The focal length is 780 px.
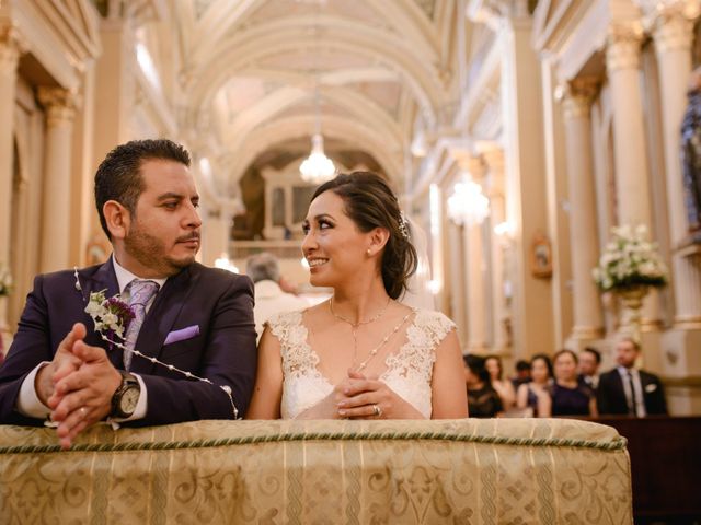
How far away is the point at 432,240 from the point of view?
22.0 metres

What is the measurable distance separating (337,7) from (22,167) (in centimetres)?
1131

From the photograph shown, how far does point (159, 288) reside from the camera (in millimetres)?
2143

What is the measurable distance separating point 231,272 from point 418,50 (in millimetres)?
18021

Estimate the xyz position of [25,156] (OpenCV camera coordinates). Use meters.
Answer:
(-4.12, -1.34, 9.95)

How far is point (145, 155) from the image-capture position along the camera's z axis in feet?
7.06

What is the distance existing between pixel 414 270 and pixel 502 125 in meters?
12.2

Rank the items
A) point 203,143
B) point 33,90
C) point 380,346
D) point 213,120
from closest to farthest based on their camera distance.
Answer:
1. point 380,346
2. point 33,90
3. point 203,143
4. point 213,120

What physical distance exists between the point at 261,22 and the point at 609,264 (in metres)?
14.2

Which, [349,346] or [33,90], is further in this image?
[33,90]

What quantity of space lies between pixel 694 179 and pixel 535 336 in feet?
16.3

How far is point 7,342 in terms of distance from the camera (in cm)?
800

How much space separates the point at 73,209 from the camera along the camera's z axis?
35.6 feet

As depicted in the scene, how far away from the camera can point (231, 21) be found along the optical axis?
18828mm

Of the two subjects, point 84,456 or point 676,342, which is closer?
point 84,456

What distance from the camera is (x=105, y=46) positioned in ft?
39.6

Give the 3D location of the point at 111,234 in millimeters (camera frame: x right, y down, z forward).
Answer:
(-664, -78, 2174)

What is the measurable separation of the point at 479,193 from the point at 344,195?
10.3 m

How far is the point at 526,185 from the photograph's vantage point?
458 inches

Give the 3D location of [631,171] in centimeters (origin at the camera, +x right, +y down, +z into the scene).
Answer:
(291, -95, 810)

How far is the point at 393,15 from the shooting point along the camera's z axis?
62.4ft

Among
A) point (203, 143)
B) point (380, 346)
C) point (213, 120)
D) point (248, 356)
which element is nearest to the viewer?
point (248, 356)

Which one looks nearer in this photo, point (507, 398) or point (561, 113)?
point (507, 398)
